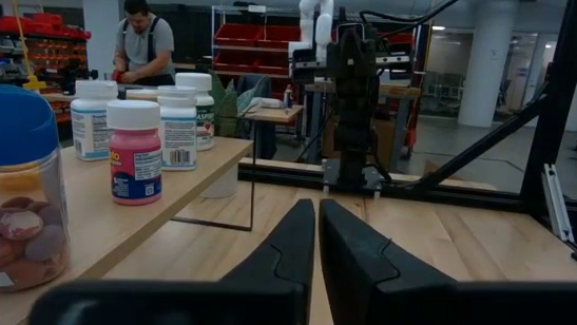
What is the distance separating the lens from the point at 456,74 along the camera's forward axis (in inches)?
195.85

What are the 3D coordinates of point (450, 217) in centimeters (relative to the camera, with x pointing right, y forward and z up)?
(31.4, 65.7, -10.7)

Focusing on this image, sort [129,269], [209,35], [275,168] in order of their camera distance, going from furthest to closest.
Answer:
[209,35] > [275,168] > [129,269]

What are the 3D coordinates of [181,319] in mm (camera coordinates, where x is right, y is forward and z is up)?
(-11, 34, -16)

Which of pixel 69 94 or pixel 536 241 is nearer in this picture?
pixel 536 241

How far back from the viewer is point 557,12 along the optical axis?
183.45 inches

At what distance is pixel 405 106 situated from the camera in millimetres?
2542

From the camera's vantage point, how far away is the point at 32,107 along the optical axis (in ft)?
0.519

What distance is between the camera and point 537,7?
468.5 cm

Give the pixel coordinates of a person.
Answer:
(146, 43)

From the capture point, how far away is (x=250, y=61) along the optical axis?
13.278 ft

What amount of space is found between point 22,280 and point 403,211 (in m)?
0.620

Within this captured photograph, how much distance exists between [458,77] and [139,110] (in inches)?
217.97

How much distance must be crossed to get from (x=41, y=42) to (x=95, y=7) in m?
1.490

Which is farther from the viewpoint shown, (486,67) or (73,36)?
(486,67)

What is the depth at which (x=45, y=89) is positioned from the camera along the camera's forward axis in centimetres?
239.3

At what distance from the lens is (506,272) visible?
0.481 m

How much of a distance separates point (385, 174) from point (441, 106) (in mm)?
4838
